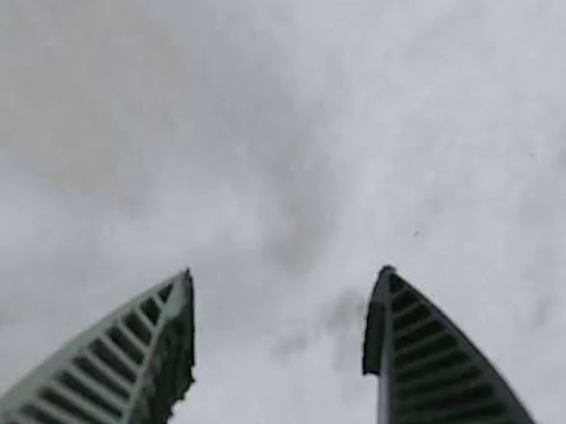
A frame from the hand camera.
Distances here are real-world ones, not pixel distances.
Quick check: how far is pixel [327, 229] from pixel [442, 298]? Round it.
3 centimetres.
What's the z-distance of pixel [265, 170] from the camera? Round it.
13 centimetres.
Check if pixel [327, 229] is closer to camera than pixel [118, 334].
No.
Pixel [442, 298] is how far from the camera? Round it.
14 centimetres.
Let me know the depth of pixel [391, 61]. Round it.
13 centimetres.
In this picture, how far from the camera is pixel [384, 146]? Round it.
13 centimetres.
